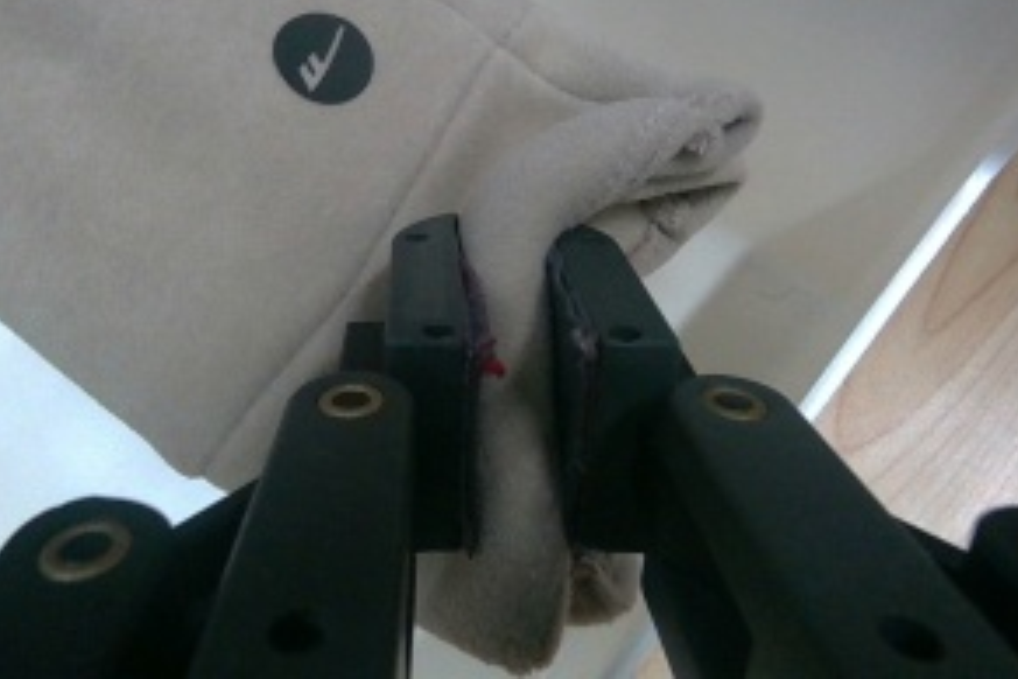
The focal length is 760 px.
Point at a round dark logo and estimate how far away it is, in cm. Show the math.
Pixel: (320, 47)
Opposite edges: (274, 59), (372, 59)
Span in pixels = 372 - 274 = 98 px
Real span ≈ 1.8 cm
Distance from the camera = focal length * real span / span in pixels = 760 * 1.8 / 98 = 14.0 cm
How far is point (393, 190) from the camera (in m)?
0.121
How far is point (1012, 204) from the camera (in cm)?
20.1
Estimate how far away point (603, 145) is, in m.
0.112
